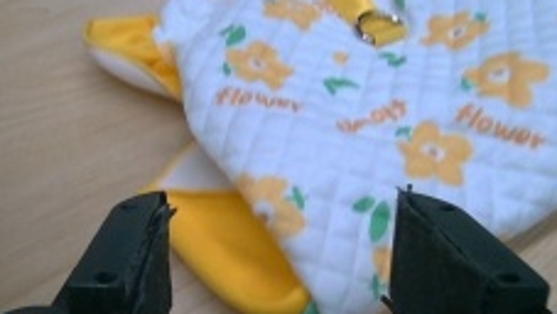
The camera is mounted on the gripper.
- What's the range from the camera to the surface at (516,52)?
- 8.9 inches
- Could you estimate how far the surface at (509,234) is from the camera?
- 7.7 inches
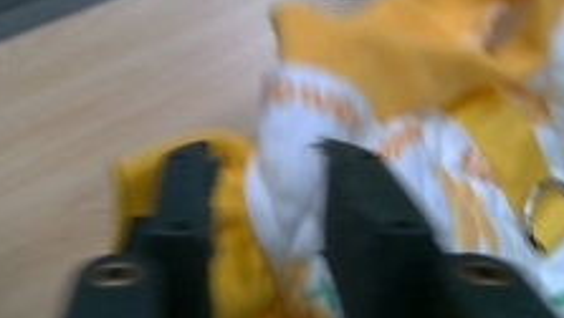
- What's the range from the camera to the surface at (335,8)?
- 15.7 inches
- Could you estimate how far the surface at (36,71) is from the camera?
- 13.9 inches
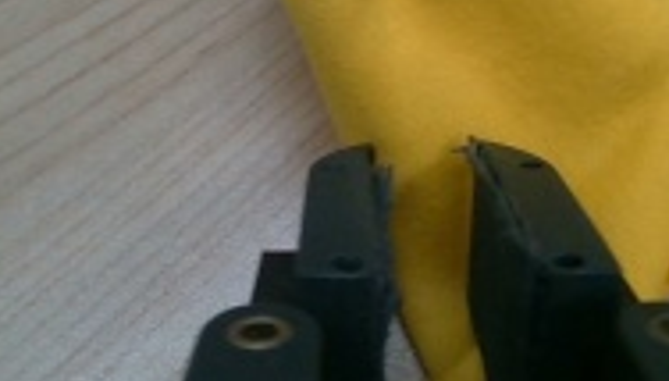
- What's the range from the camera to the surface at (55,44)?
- 4.9 inches
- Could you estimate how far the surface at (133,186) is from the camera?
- 4.6 inches
